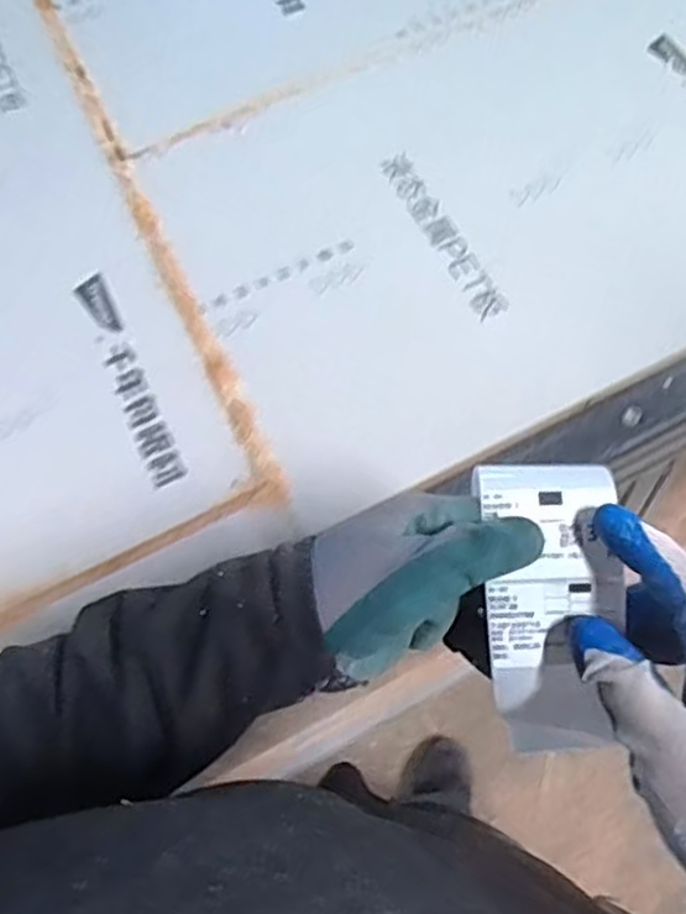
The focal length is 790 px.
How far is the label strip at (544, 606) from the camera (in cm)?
36.1
